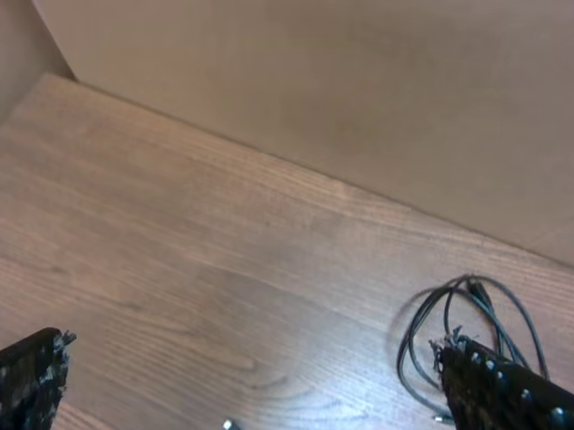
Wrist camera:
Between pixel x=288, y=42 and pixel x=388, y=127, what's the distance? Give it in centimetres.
13.4 cm
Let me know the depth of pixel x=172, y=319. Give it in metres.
0.448 m
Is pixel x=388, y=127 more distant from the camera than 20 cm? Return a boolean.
True
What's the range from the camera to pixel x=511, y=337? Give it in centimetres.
46.1 cm
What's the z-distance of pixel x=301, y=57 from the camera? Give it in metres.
0.377 m
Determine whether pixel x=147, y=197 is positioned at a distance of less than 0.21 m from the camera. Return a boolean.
False
